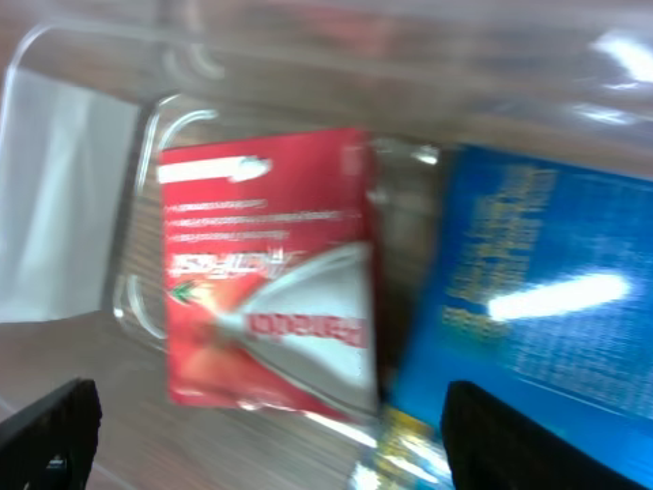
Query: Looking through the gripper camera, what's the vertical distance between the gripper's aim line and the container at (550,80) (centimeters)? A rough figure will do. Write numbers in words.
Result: Six centimetres up
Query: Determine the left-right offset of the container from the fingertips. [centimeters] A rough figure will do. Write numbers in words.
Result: Nine centimetres right
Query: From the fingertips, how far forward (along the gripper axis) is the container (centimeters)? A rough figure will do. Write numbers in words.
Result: Eight centimetres
